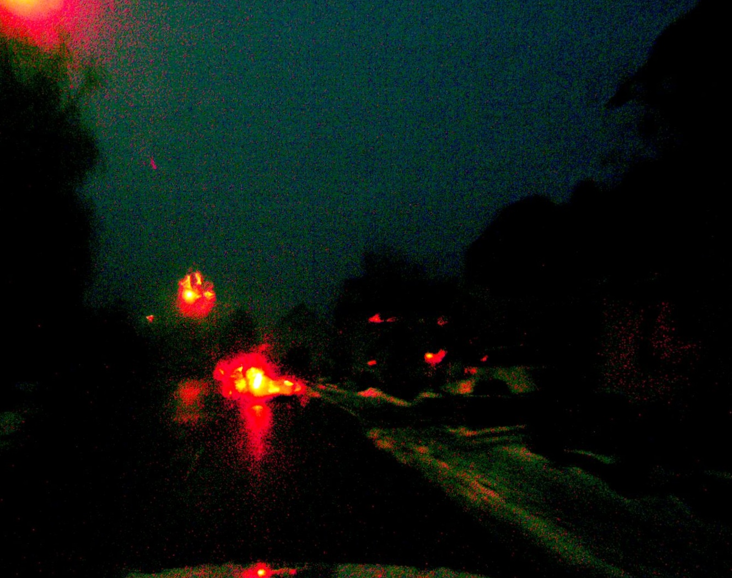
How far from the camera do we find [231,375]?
111 feet

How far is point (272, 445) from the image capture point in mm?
9395

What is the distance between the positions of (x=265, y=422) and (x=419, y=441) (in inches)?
178

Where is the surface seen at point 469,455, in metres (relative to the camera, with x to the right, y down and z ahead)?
(1.56, 2.51, 8.20)

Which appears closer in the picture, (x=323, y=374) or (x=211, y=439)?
(x=211, y=439)

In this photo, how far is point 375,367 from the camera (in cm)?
4202

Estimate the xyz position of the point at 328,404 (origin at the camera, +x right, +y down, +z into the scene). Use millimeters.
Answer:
(-1316, 4013, 18503)

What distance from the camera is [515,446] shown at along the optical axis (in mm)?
9294

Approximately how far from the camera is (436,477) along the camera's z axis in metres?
6.72

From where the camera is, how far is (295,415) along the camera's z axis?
14827 mm

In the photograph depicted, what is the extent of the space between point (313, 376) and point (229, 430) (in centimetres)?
2288

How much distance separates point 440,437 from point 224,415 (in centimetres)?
644

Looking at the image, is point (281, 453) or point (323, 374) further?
point (323, 374)

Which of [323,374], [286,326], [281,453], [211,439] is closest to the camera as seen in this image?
[281,453]

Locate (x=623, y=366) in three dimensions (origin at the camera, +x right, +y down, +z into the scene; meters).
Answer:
(5.60, 1.73, 12.64)

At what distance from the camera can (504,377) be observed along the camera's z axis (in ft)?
43.1

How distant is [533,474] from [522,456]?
1.30 meters

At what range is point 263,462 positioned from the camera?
25.7 feet

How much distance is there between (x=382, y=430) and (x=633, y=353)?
578cm

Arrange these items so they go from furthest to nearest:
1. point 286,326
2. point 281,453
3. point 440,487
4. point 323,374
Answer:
point 286,326, point 323,374, point 281,453, point 440,487

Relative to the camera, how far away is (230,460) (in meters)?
7.97

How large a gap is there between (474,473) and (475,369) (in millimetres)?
6558
